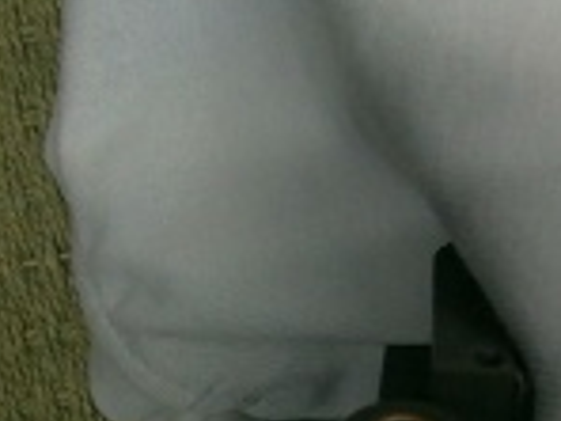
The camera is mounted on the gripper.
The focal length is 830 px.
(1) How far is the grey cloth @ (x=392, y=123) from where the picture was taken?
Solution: 11.0 cm.
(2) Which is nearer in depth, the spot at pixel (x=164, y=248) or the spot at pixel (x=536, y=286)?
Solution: The spot at pixel (x=536, y=286) is nearer.
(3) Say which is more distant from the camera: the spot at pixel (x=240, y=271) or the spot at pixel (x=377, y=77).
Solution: Farther: the spot at pixel (x=240, y=271)
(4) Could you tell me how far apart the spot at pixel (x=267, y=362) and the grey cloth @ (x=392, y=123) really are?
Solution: Close to 6.6 cm.
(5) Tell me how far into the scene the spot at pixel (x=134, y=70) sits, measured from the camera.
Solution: About 16.9 cm.
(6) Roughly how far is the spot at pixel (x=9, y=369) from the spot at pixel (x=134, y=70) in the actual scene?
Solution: Estimated: 16.3 cm.
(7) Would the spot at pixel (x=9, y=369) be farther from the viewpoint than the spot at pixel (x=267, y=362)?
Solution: Yes.
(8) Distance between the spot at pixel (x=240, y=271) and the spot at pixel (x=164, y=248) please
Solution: 1.7 cm
